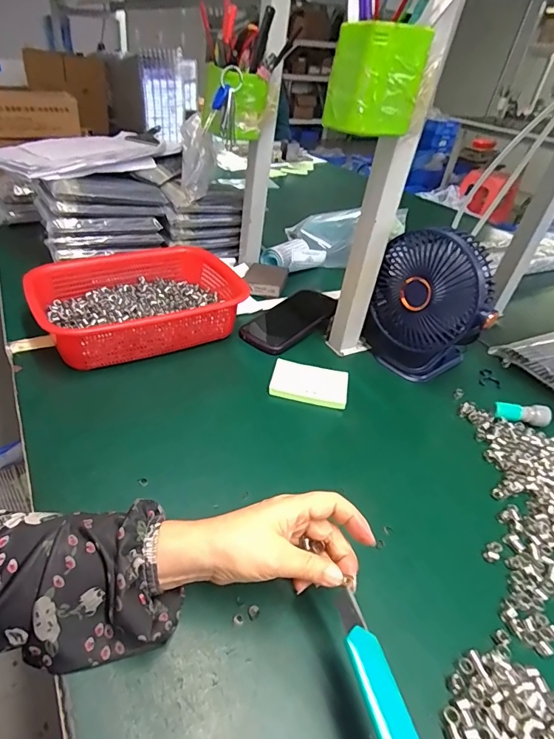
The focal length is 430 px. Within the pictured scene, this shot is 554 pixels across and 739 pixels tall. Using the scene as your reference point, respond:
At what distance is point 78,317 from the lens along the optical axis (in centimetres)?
55.1

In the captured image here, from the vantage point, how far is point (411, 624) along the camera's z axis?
34.1 cm

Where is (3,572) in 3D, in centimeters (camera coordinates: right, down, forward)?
(-18.7, 13.8, 26.0)

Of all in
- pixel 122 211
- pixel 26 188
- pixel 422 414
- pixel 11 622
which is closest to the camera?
pixel 11 622

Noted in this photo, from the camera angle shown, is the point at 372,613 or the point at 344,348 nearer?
the point at 372,613

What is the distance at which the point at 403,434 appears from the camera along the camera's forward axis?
0.53 meters

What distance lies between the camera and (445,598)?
0.36 m

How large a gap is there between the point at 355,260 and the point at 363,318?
0.09m

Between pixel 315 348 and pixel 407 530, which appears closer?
pixel 407 530

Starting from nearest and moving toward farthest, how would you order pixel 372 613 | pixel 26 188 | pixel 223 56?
pixel 372 613, pixel 223 56, pixel 26 188

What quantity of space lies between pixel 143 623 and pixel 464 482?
0.36 meters

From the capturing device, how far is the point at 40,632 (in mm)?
256

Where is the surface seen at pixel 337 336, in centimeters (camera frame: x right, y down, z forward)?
(8.4, -4.6, 64.3)

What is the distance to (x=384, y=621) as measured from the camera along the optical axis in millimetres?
339

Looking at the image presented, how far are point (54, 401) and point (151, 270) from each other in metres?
0.30

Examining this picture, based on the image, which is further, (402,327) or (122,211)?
(122,211)

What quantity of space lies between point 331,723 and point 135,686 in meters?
0.13

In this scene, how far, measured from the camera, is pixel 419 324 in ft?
1.92

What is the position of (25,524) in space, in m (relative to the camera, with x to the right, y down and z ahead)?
(-0.185, 0.113, 0.284)

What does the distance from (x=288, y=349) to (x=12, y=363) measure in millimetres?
382

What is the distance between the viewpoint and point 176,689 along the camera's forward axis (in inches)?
10.67

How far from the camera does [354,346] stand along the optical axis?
2.155 feet

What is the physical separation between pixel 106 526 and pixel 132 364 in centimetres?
30.1
